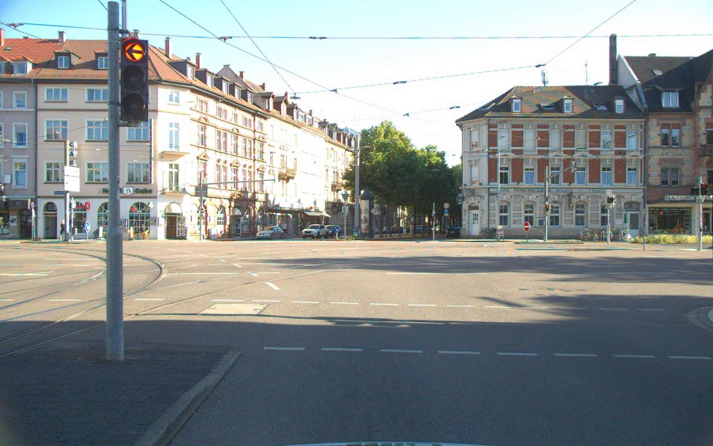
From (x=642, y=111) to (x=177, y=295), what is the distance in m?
57.4

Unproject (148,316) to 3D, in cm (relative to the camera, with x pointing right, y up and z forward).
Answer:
(-317, -137, 888)

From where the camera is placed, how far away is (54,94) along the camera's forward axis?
57.1 metres

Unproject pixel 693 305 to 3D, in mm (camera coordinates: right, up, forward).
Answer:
(6236, -1545, 11276)

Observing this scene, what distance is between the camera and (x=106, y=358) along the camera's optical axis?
621 centimetres

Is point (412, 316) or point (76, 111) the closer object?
point (412, 316)

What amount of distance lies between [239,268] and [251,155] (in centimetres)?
5669

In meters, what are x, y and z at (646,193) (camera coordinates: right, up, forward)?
(27.57, 2.42, 58.11)

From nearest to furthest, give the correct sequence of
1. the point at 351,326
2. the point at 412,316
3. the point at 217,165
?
the point at 351,326
the point at 412,316
the point at 217,165

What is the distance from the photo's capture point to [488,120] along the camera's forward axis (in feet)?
190

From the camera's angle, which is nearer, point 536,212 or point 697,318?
point 697,318

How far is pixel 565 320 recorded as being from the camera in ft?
31.4

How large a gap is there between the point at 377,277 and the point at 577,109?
49453mm

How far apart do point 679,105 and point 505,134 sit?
17351 mm

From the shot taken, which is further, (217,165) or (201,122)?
(217,165)

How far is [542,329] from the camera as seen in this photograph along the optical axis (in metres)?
8.60

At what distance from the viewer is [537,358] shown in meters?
6.82

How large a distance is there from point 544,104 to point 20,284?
54114mm

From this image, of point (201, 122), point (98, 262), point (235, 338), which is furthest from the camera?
point (201, 122)

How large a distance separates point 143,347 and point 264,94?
243 ft

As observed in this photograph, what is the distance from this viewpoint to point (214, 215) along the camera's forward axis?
63.7 m

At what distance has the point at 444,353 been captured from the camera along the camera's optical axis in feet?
22.5

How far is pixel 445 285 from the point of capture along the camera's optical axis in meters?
14.0
